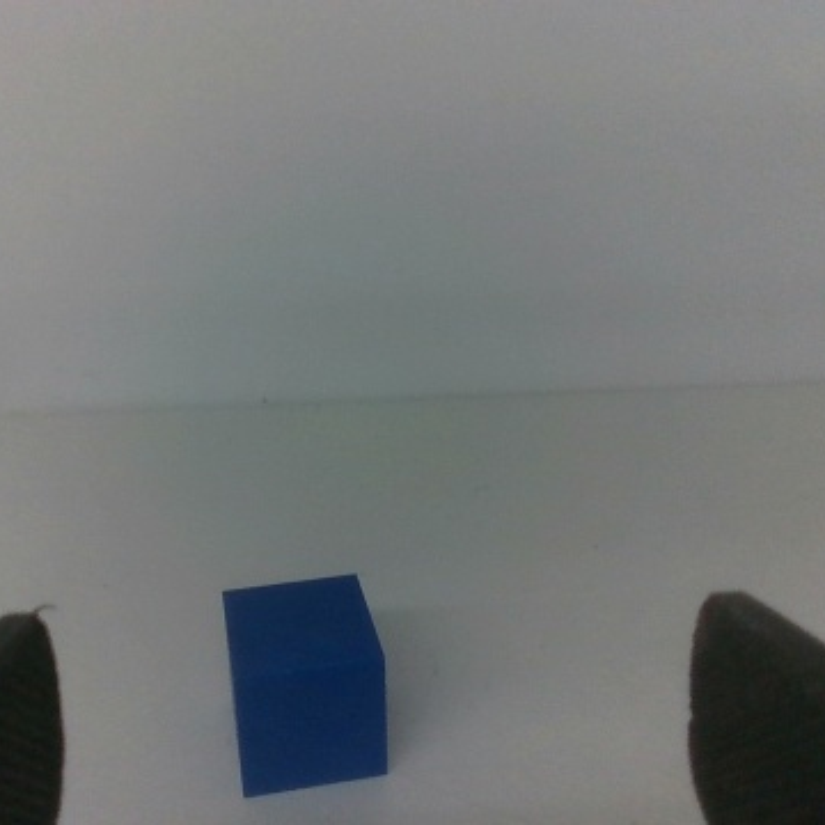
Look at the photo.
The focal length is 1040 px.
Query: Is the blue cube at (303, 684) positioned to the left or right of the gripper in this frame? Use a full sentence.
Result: Relative to my fingers, the blue cube at (303, 684) is on my left.
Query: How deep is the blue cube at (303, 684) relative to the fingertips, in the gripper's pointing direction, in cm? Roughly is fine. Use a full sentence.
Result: The blue cube at (303, 684) lies ahead of the gripper tips, along the gripper axis, by 18 centimetres.
